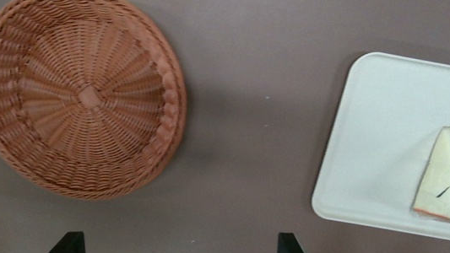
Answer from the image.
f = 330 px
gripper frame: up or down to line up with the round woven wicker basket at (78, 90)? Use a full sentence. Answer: In the gripper's own frame, the vertical direction toward the round woven wicker basket at (78, 90) is up.
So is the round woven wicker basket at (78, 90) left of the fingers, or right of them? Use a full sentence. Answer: The round woven wicker basket at (78, 90) lies to the gripper's left.
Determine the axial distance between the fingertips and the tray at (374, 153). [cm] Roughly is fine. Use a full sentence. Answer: In the gripper's forward direction, the gap from the tips to the tray at (374, 153) measures 33 cm.
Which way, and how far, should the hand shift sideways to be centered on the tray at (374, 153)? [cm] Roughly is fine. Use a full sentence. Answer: Measured left/right from the fingertips, the tray at (374, 153) sits 27 cm right.
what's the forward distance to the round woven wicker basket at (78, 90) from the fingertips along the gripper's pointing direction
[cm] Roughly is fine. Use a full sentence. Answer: Measured along the approach axis, the fingertips are short of the round woven wicker basket at (78, 90) by 33 cm.
